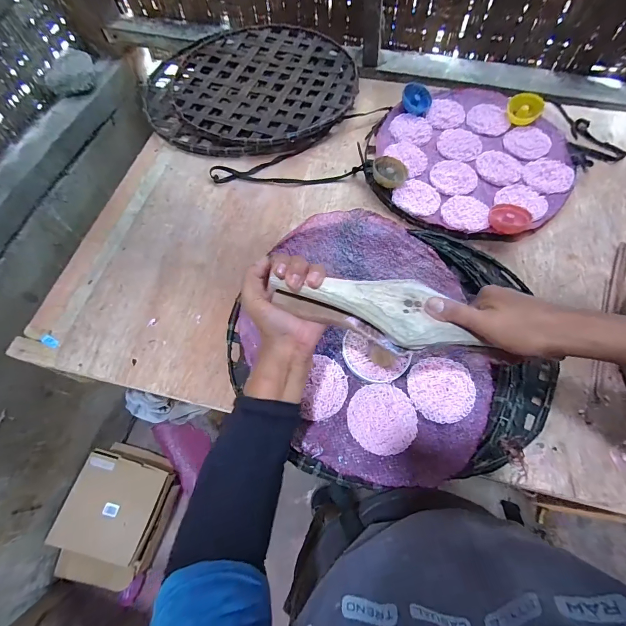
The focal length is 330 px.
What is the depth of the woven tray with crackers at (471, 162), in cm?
60.9
